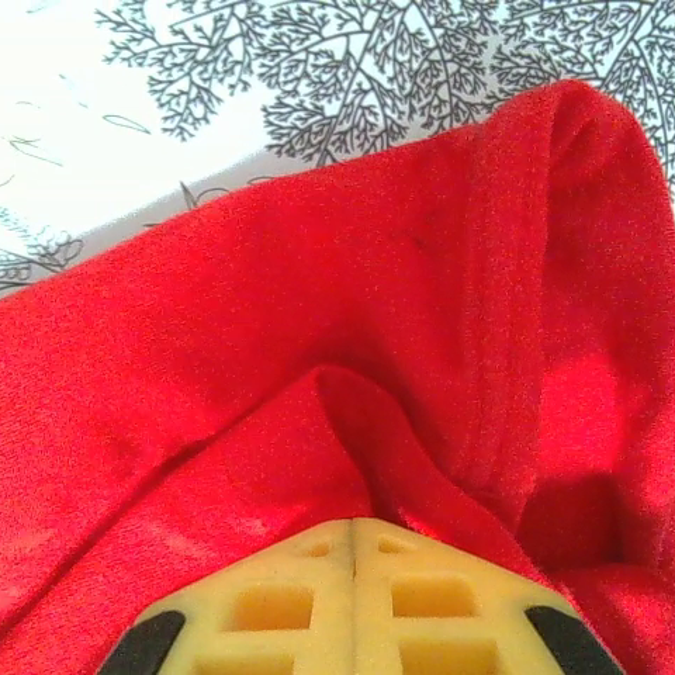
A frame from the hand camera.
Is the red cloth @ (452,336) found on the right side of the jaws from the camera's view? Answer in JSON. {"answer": true}
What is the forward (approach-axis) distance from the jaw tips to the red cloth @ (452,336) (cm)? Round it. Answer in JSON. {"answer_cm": 3}
